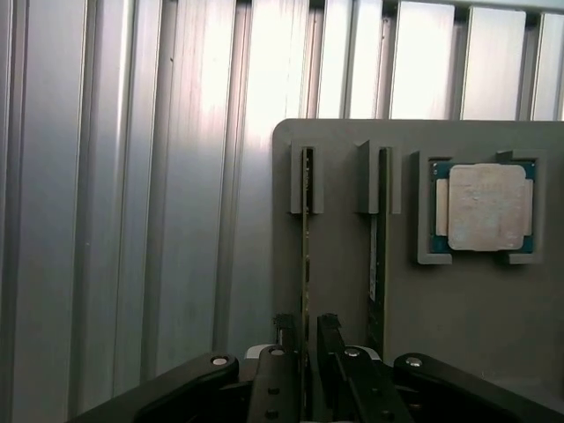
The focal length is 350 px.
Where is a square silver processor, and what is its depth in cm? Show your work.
Pixel: (486, 191)
Endpoints: (487, 164), (487, 250)
Span in the image = 250 - 164 = 86 px
Real span ≈ 4.3 cm
Distance = focal length × real span / span in the image = 350 × 4.3 / 86 = 17.5 cm
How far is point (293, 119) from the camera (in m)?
0.18
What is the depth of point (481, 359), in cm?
18.8
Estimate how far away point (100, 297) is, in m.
0.19
